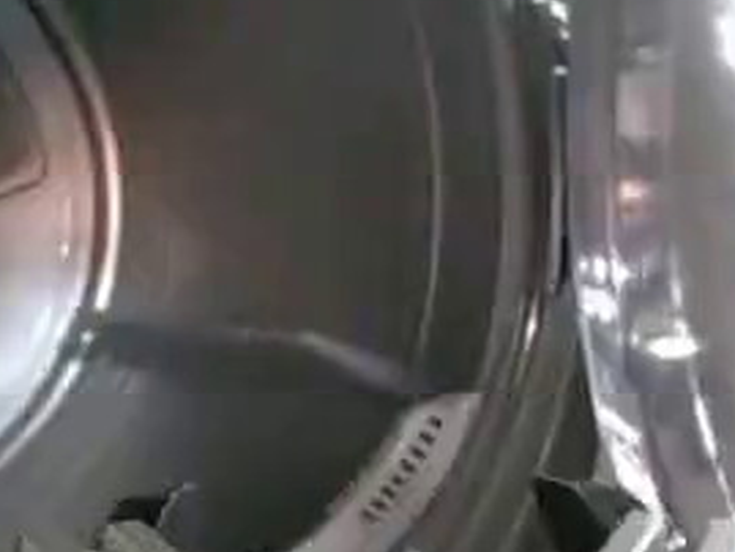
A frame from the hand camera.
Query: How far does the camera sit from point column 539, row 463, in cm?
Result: Approximately 52.3 centimetres
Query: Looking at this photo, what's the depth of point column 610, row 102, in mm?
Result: Approximately 501 millimetres
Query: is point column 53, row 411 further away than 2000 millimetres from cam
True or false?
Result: False
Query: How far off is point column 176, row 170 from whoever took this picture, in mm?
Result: Approximately 1014 millimetres
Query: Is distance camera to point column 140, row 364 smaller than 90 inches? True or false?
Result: True
